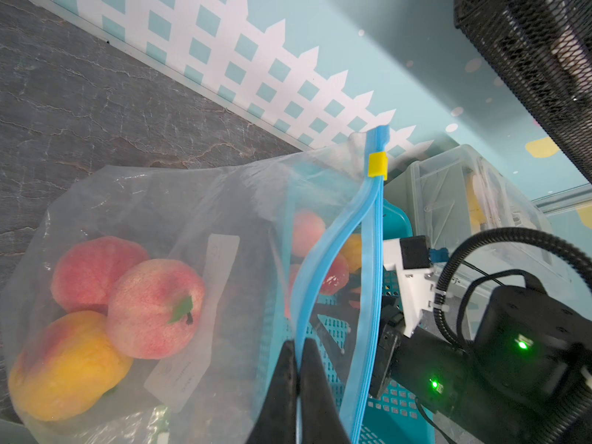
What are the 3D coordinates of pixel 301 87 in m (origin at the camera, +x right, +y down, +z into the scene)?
(0.010, -0.226, 0.438)

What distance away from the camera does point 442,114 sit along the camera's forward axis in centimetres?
46.4

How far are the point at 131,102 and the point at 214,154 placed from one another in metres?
0.129

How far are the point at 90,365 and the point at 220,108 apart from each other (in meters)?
0.376

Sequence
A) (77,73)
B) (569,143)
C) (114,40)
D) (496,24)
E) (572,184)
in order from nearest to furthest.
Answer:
(496,24) < (569,143) < (77,73) < (114,40) < (572,184)

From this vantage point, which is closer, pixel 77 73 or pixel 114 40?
pixel 77 73

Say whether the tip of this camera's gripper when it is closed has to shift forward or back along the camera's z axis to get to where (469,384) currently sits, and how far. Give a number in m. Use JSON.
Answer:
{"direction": "forward", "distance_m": 0.099}

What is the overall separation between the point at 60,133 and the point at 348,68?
40.8cm

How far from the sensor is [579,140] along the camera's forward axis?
10.49 inches

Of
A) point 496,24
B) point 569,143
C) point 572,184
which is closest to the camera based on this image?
point 496,24

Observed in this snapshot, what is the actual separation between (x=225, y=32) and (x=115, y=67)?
167 millimetres

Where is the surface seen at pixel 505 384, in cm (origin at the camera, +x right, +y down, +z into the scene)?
(14.2, 10.3, 17.0)

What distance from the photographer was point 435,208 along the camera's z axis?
46.4 cm

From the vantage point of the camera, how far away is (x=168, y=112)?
0.381 metres

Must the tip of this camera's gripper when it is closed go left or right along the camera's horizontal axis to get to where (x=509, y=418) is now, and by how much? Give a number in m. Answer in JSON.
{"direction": "right", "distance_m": 0.146}

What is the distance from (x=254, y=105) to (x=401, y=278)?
0.399m

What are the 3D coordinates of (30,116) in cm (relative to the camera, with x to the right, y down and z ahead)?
(-31.0, -11.5, 28.9)

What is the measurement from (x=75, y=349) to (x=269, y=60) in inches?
16.55

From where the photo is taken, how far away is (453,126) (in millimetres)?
486

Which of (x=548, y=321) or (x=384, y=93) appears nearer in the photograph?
(x=548, y=321)

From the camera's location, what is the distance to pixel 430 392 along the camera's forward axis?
214 mm

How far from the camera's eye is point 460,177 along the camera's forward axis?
44.8cm

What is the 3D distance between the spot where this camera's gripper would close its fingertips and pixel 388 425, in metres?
0.388

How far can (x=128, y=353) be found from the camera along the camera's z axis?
24.0 centimetres

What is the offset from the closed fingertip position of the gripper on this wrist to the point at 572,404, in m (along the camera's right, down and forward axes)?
(0.160, 0.052, 0.050)

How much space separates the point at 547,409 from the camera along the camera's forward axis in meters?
0.156
